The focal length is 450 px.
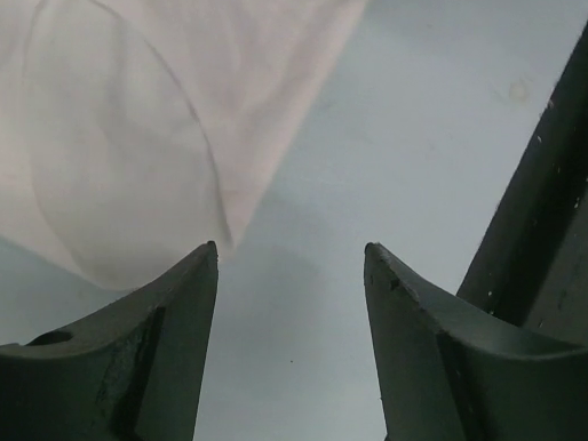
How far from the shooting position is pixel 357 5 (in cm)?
19.1

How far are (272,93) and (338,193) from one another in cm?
5.2

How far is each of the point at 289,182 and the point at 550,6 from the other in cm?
15.3

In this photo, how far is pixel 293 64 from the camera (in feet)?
0.62

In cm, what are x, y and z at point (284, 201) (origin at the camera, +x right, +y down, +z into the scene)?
(-0.4, -0.9, 19.1)

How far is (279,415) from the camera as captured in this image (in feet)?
0.64

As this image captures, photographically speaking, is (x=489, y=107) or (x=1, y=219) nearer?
(x=1, y=219)

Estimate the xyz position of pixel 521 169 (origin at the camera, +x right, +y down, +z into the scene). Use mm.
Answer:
(109, -25, 210)

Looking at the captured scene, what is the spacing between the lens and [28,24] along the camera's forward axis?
0.561ft

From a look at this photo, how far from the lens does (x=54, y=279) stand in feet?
0.59

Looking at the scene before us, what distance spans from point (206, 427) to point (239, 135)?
4.92 inches

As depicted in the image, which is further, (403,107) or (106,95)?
(403,107)

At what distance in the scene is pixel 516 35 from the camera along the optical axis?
8.07 inches

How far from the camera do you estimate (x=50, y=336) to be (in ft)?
0.26

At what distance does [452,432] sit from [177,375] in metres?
0.06

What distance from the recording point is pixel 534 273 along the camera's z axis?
8.40 inches

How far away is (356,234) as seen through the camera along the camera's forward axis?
0.648ft

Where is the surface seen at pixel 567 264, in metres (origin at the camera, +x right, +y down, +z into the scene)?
(0.132, 0.021, 0.213)

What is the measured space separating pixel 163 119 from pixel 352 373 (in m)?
0.14

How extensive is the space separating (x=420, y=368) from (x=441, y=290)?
2.3cm

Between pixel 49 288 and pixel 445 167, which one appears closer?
pixel 49 288
